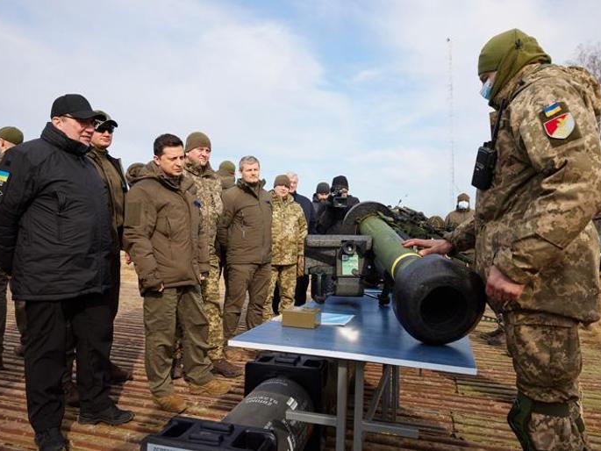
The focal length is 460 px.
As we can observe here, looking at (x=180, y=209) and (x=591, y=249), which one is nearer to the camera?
(x=591, y=249)

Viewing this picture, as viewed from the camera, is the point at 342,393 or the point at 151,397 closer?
the point at 342,393

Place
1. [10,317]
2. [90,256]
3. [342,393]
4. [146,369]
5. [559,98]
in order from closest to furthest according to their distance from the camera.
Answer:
[559,98] < [342,393] < [90,256] < [146,369] < [10,317]

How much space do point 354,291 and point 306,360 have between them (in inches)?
32.6

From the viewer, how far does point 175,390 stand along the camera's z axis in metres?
4.37

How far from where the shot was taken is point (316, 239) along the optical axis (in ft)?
13.1

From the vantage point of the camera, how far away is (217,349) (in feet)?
16.9

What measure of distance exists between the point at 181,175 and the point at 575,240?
10.5 feet

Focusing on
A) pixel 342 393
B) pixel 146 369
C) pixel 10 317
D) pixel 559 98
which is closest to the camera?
pixel 559 98

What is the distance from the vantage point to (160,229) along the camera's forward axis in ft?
13.0

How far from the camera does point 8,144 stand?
4.74 meters

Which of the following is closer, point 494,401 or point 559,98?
point 559,98

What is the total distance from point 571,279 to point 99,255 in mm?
2945

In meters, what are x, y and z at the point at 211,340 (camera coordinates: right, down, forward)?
(-0.99, 1.27, 5.12)

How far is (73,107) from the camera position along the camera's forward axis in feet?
10.7

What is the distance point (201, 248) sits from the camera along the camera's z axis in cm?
446

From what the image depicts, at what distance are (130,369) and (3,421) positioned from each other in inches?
57.7

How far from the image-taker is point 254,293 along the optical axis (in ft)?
19.3

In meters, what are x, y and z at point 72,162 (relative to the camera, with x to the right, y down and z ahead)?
(-1.62, -0.44, 3.27)

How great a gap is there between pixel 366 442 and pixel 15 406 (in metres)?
2.86

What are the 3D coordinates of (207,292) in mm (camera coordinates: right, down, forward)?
(-1032, 745, 5120)

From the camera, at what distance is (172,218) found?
13.2 feet

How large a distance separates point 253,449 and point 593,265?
5.58 ft
